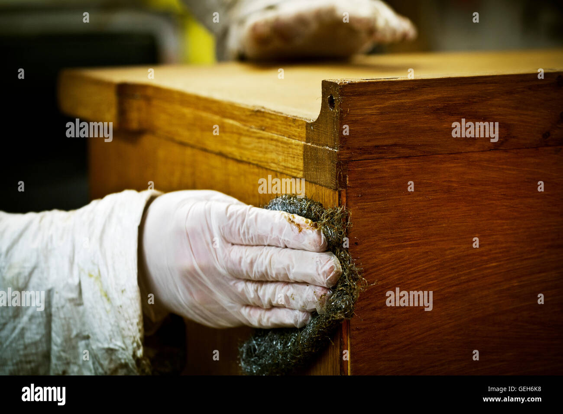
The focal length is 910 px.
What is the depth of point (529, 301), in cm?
73.0
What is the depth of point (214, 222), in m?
0.691
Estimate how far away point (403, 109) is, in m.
0.647
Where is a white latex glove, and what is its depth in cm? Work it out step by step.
Position in the image: (232, 263)
Edge pixels: (140, 244), (335, 281)
Apparent size = √((335 − 140)² + (281 − 244)²) = 198 px
True size ≈ 15.0 cm
Depth = focal length × true size / apparent size = 910 × 15.0 / 198 = 68.9 cm
